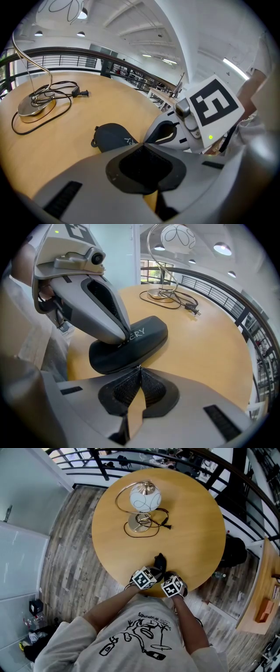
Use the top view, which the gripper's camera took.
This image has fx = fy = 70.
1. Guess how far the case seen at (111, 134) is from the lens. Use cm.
11.0cm
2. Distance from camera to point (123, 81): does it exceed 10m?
nope
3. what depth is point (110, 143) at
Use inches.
3.9in
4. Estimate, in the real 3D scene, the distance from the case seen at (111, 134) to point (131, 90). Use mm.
481mm
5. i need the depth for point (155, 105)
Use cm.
49.5cm
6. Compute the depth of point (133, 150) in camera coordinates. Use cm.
8.3cm
